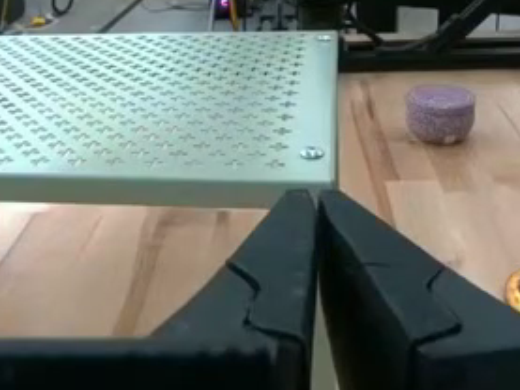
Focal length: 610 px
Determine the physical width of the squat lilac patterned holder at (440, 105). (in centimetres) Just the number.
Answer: 5.9
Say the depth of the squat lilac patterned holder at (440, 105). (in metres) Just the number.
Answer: 0.553
